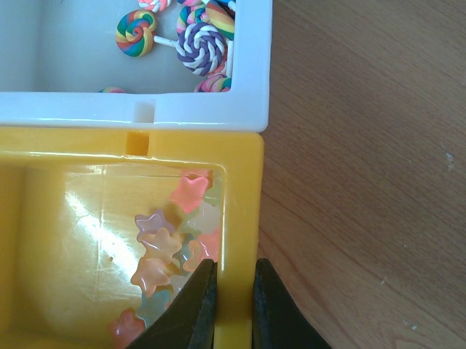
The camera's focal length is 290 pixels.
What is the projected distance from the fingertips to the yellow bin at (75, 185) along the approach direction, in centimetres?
7.1
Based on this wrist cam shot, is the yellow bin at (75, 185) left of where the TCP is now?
yes
